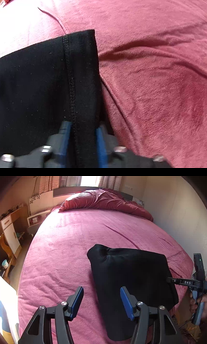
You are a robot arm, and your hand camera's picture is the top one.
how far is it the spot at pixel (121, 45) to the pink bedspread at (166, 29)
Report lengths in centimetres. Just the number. 10.6
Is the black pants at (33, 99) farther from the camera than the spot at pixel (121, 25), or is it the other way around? spot at pixel (121, 25)
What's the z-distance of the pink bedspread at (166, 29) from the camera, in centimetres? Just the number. 21.4
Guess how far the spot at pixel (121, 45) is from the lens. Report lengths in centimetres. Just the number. 20.9
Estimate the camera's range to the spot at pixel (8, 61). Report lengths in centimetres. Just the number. 14.2
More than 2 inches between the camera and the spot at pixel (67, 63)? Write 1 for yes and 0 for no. 1
